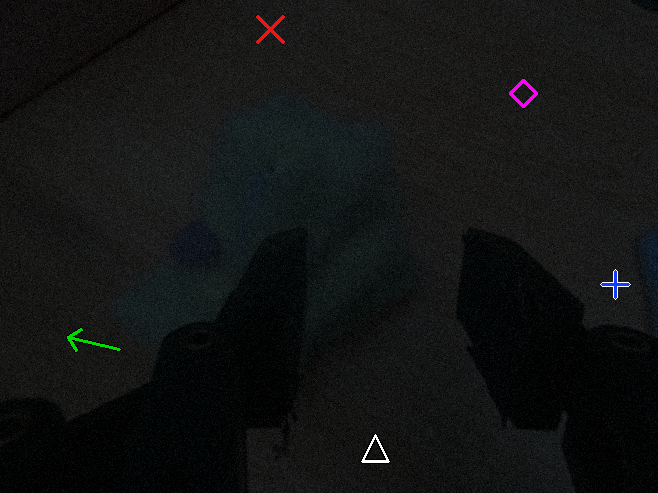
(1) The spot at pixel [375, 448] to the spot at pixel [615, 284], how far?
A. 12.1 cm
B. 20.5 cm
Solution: A. 12.1 cm
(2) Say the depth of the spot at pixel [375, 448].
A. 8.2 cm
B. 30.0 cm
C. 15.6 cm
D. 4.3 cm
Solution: C. 15.6 cm
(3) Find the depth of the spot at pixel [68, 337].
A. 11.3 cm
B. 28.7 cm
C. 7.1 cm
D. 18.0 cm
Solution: D. 18.0 cm
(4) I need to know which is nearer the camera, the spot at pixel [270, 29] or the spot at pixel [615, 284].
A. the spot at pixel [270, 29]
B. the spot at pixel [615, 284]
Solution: B. the spot at pixel [615, 284]
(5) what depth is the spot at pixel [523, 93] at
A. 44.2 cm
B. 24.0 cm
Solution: B. 24.0 cm
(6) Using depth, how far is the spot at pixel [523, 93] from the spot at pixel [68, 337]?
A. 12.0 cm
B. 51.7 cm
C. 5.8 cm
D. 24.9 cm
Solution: D. 24.9 cm
